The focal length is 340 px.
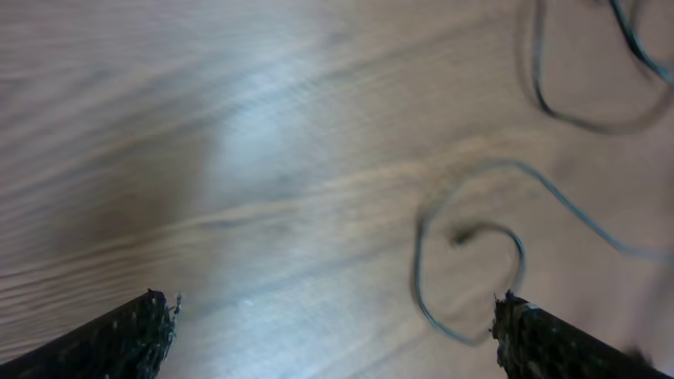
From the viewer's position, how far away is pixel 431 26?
31.7 centimetres

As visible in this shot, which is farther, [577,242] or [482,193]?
[577,242]

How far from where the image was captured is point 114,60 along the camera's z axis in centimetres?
23.8

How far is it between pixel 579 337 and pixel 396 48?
287mm

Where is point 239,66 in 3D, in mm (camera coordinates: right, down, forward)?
(-77, -96, 266)

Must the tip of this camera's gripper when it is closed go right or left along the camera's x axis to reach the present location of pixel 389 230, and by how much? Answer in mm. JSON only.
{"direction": "right", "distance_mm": 50}

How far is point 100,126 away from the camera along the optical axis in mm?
241

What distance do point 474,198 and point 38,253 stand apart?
1.238ft

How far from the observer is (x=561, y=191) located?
40.4cm

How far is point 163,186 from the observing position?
26.0 centimetres

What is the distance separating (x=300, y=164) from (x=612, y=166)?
0.40m

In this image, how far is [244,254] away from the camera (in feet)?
0.94

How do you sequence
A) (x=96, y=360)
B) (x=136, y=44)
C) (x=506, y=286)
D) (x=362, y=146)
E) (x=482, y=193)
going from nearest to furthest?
(x=96, y=360)
(x=136, y=44)
(x=362, y=146)
(x=482, y=193)
(x=506, y=286)

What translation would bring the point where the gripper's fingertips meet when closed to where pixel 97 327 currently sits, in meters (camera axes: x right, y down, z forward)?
(-0.049, -0.005, -0.025)

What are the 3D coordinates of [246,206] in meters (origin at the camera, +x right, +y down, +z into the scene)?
(-0.076, 0.014, 0.283)

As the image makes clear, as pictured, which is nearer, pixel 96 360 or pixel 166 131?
pixel 96 360

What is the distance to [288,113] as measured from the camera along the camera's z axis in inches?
11.17

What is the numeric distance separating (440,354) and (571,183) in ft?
0.83

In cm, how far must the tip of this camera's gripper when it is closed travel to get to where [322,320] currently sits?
24.3

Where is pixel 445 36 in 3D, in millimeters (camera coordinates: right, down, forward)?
(102, -146, 324)

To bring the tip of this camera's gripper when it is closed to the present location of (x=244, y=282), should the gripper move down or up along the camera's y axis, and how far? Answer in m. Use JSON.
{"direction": "down", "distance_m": 0.045}

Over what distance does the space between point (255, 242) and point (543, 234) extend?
1.097 ft

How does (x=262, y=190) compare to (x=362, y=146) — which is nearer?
(x=262, y=190)

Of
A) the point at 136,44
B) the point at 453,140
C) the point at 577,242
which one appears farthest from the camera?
the point at 577,242

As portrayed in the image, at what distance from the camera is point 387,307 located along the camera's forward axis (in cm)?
34.3

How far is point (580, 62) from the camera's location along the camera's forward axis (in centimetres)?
38.6

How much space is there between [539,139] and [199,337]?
1.306ft
